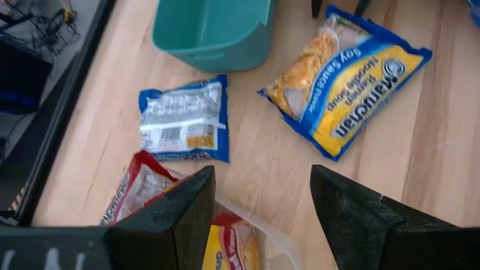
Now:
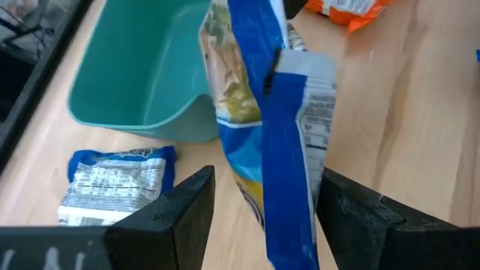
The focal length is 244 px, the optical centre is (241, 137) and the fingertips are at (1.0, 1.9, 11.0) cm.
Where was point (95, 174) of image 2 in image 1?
[166, 100]
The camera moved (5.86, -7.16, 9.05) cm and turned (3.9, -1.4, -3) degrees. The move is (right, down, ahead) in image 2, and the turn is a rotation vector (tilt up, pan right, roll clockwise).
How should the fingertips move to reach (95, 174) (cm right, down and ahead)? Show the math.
In image 1: (166, 100)
Lens distortion: small
With the camera's turn undone = (166, 100) rotated by (-3.9, 1.4, 3) degrees = (175, 113)
Parallax in x = 175 − 95 = 80 px
Pixels from centre = 175 − 241 = -66 px
Depth = (focal length × move right − pixels from centre × move ahead) / parallax = (244 × 5.86 − (-66) × 9.05) / 80 = (1429.84 − (-597.3)) / 80 = 2027.14 / 80 = 25.3 cm
Right of the camera ≈ -15.3 cm
Down from the camera ≈ 3.9 cm
Offset = (right, down, depth) − fingertips = (-15.3, 3.9, 25.3) − (1.0, 1.9, 11.0) = (-16.3, 2.0, 14.3) cm
Between the fingers? no
